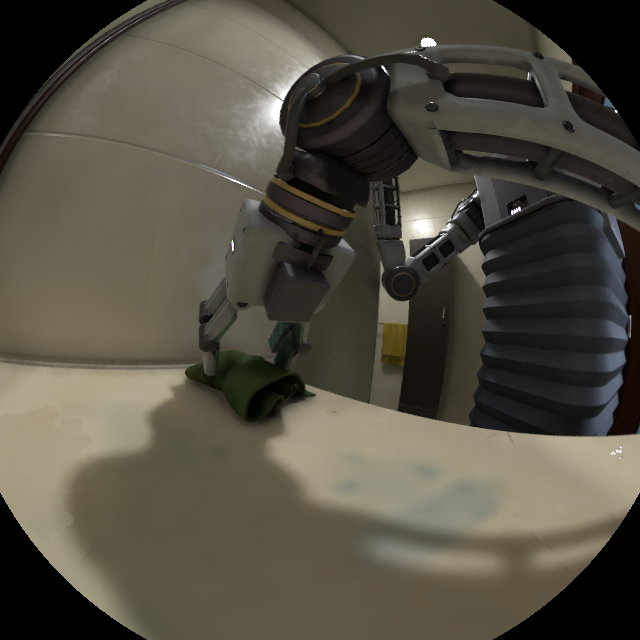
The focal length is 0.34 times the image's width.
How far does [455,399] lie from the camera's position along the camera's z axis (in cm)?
162.3

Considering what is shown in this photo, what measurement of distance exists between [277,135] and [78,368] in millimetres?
536

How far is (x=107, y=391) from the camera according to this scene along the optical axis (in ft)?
0.41

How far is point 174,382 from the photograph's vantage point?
19.9 cm

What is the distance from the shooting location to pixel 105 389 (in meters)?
0.13

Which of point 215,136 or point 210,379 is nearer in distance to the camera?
point 210,379

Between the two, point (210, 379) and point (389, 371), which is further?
point (389, 371)

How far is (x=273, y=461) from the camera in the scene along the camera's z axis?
10.2cm

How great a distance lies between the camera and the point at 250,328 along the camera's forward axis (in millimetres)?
350

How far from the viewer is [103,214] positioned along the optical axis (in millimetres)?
155

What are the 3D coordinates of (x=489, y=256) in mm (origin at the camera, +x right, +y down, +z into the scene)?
(338, -127, 333)

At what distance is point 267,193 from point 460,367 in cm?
203.7

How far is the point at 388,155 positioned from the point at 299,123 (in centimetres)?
5.3

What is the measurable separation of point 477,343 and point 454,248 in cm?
144.5

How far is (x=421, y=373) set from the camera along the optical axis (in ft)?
5.17

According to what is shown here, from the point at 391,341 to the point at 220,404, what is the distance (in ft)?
6.56

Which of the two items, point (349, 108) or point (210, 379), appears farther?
point (210, 379)

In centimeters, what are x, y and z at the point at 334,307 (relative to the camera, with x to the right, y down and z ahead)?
(3.4, -3.0, 51.9)

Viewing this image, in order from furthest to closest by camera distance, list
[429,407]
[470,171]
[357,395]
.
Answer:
1. [429,407]
2. [357,395]
3. [470,171]

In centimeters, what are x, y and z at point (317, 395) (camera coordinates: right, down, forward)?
(-0.3, 8.2, 22.8)

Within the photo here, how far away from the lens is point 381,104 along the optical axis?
0.06 meters

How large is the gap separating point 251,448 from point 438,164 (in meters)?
0.20

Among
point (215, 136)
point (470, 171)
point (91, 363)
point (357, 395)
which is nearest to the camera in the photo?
point (470, 171)
